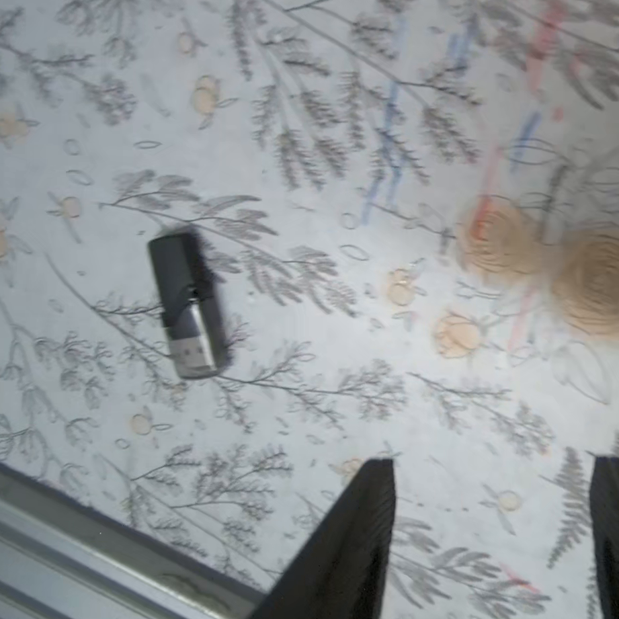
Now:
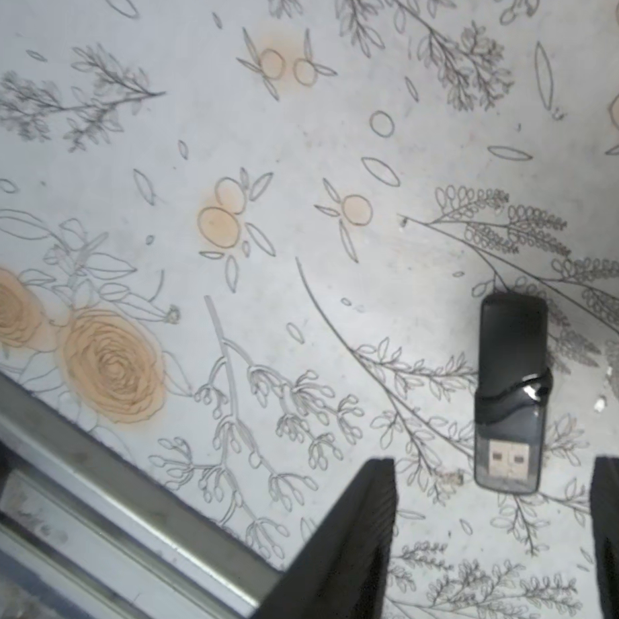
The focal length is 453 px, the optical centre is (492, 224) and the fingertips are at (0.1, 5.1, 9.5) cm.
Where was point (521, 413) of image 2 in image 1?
[187, 312]
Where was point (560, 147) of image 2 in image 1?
[173, 133]
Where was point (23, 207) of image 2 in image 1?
out of view
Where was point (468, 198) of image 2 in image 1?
[132, 180]
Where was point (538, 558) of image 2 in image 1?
[253, 435]
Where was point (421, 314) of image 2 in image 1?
[127, 268]
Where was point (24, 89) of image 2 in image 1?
out of view
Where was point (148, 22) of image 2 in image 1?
out of view
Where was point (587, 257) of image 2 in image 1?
[210, 198]
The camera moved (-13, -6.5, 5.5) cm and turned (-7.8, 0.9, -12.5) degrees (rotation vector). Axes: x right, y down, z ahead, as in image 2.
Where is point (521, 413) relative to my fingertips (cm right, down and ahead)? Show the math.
In image 1: (187, 312)
Lens distortion: small
With the camera's turn undone = (187, 312) rotated by (7.8, -0.9, 12.5) degrees = (174, 182)
Disparity in x = 174 - 521 = -347 px
Pixels from centre = 174 - 492 = -318 px
Depth = (focal length * move right - pixels from centre * move ahead) / disparity = (453 * (-13) - (-318) * 5.5) / (-347) = (-5889 - (-1749)) / (-347) = -4140 / (-347) = 11.9 cm
Right of the camera: about 0.8 cm
Down from the camera: about 4.6 cm
Offset = (right, down, depth) - fingertips = (0.8, 4.6, 11.9) - (0.1, 5.1, 9.5) = (0.7, -0.5, 2.4) cm
Between the fingers? no
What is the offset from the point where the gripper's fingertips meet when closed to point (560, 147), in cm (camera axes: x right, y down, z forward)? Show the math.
In image 1: (173, 133)
Lens distortion: small
With the camera's turn undone = (173, 133) rotated by (7.8, -0.9, 12.5) degrees = (182, -8)
Disparity in x = 182 - 560 = -378 px
Pixels from centre = 182 - 492 = -310 px
Depth = (focal length * move right - pixels from centre * move ahead) / disparity = (453 * (-13) - (-310) * 5.5) / (-378) = (-5889 - (-1705)) / (-378) = -4184 / (-378) = 11.1 cm
Right of the camera = (x - centre x) * depth / focal length = (560 - 492) * 11.1 / 453 = 1.7 cm
Down from the camera = (y - centre y) * depth / focal length = (147 - 224) * 11.1 / 453 = -1.9 cm
Offset = (right, down, depth) - fingertips = (1.7, -1.9, 11.1) - (0.1, 5.1, 9.5) = (1.6, -7.0, 1.6) cm
Between the fingers? no
